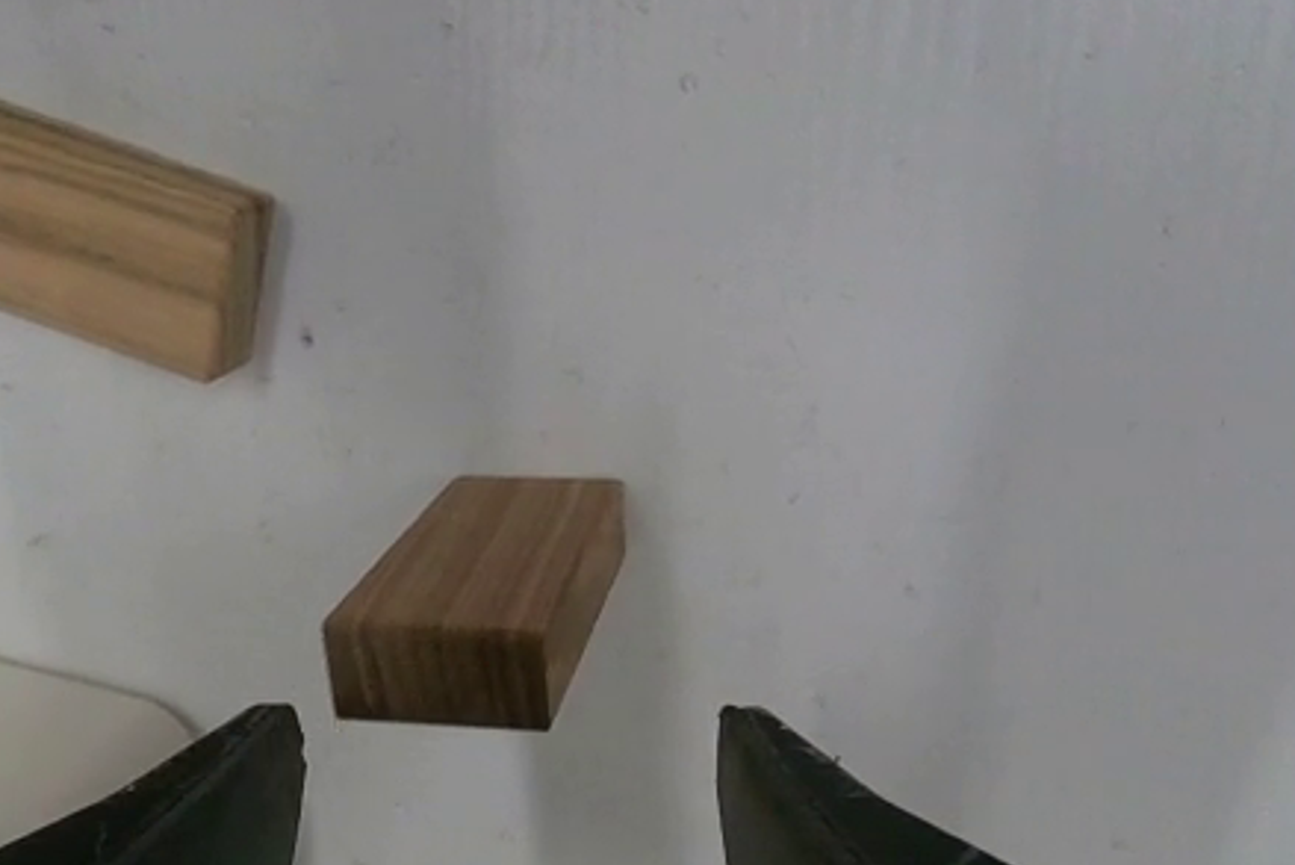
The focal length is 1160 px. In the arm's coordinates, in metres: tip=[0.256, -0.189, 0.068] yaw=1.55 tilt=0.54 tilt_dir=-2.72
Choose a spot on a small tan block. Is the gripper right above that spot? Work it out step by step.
Small tan block: pixel (482, 600)
Spot straight below the gripper: (499, 732)
Error right in the image ~ -0.004 m
Error up in the image ~ 0.016 m
Image right, in the arm's axes = (cos(yaw), sin(yaw)) = (cos(1.55), sin(1.55)) = (0.021, 1.000)
Image up, in the arm's axes = (-sin(yaw), cos(yaw)) = (-1.000, 0.021)
Move = error right * image right + error up * image up = -0.004 * (0.021, 1.000) + 0.016 * (-1.000, 0.021) = (-0.016, -0.004) m
Target = tip + move = (0.256, -0.189) + (-0.016, -0.004) = (0.240, -0.193) m
Length of the move = sqrt((-0.016)**2 + (-0.004)**2) = 0.016 m
Lined up (within 0.02 m)? 0.016 < 0.02, so yes
